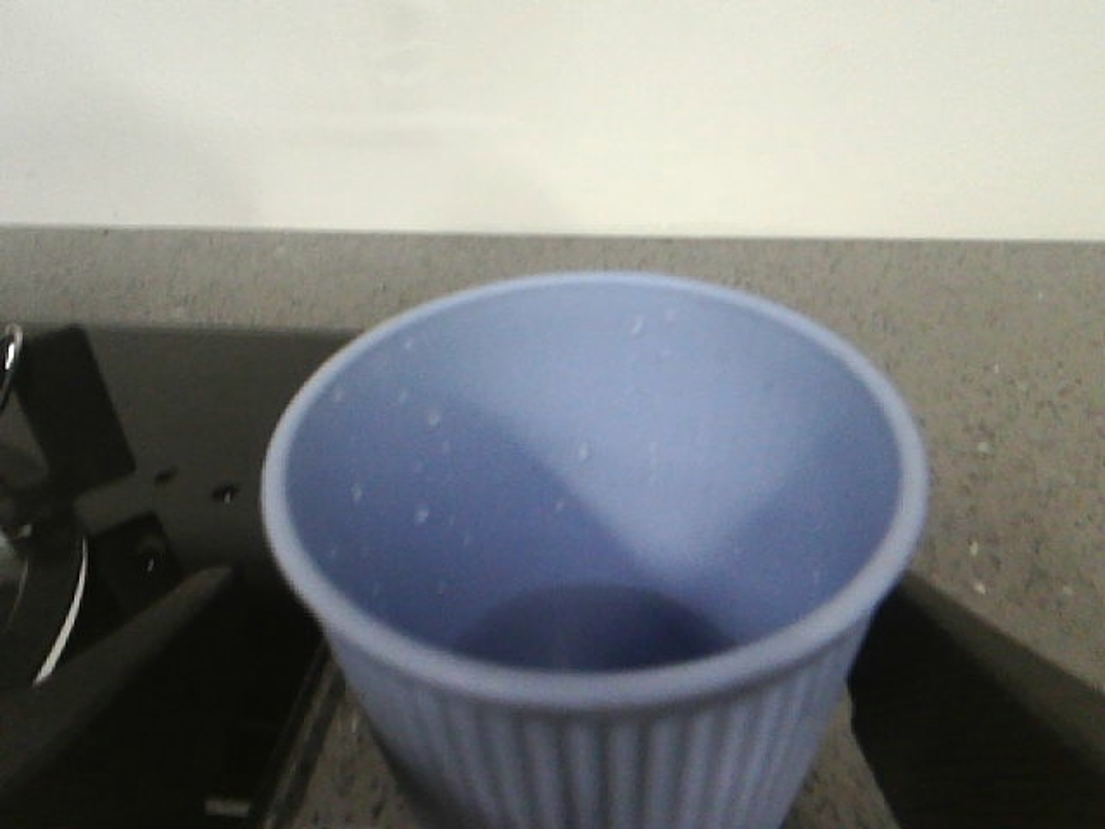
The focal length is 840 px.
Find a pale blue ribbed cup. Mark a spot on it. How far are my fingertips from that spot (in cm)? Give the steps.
Where the fingertips would meet: at (563, 625), depth ≈ 11.7 cm
Pale blue ribbed cup: at (593, 518), depth ≈ 14.4 cm
Ahead = object depth - fingertip depth = 14.4 - 11.7 = 2.7 cm
Right of the fingertips ≈ 0.5 cm
Down from the fingertips ≈ -1.1 cm
Straight-line distance = √(ahead² + right² + down²) = √(2.7² + 0.5² + (-1.1)²) = 3.0 cm
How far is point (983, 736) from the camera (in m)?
0.077
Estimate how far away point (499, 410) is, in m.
0.130
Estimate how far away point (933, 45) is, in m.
0.332
